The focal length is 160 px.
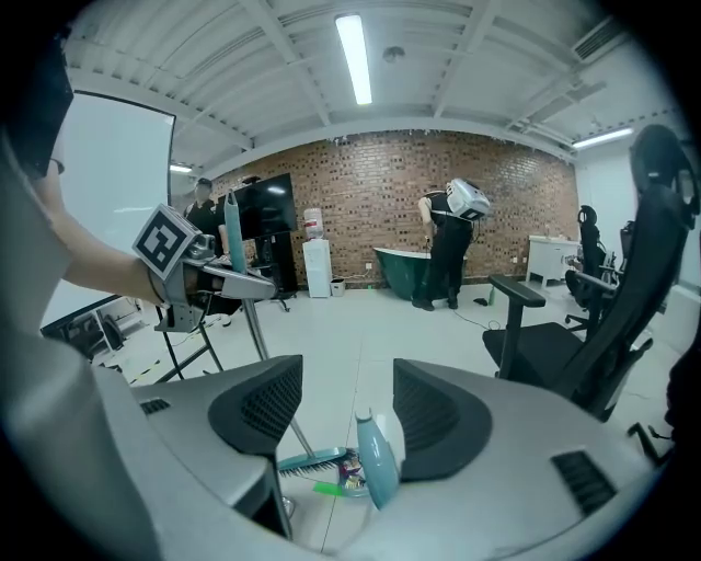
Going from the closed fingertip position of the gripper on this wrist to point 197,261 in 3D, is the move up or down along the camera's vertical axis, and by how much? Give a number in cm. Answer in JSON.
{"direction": "up", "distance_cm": 7.5}

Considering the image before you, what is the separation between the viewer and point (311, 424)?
691 millimetres

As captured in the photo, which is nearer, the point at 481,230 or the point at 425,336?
the point at 425,336

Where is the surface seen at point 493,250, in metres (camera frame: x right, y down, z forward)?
(2.416, -0.468, 2.136)

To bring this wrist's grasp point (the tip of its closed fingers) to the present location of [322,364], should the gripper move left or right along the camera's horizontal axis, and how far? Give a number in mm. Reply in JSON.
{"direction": "left", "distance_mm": 157}

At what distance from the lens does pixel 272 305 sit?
7.661 feet

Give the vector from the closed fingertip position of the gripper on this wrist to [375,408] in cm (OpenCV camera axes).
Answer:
(17.4, 65.4, 65.9)

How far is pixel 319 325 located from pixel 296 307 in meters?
0.65

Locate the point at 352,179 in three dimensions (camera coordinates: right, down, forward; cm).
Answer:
(11.2, -148.0, 223.1)

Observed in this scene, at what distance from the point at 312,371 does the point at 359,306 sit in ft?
3.71

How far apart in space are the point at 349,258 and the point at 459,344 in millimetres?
1882

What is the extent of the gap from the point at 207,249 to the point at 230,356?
4.948 feet

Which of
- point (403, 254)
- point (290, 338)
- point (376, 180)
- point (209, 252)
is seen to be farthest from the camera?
point (376, 180)

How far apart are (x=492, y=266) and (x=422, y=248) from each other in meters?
1.32

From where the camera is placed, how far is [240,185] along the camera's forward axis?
2.55 metres

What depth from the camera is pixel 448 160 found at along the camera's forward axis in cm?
189.1

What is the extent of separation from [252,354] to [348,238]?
1975 millimetres

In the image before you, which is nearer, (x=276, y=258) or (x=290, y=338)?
(x=290, y=338)

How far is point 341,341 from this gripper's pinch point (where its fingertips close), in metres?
1.39

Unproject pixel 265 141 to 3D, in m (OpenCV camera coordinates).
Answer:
(-1.401, -2.441, 2.273)

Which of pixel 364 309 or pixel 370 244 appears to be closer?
pixel 364 309

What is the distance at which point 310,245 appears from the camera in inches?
88.16

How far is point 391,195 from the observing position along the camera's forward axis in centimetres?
220.4

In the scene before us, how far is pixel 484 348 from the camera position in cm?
101.4

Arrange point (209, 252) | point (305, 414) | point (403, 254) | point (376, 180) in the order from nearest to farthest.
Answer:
1. point (209, 252)
2. point (305, 414)
3. point (403, 254)
4. point (376, 180)

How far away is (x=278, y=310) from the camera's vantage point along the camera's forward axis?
7.004 ft

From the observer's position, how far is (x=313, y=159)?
222.6cm
